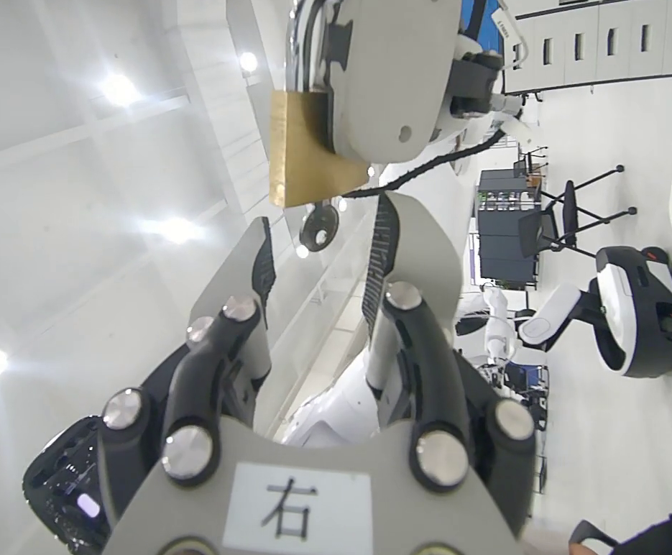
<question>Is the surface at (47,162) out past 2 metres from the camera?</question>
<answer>yep</answer>
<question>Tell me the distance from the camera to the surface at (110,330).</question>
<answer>approximately 4.53 metres</answer>
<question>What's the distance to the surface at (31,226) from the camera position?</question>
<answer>approximately 3.42 metres</answer>
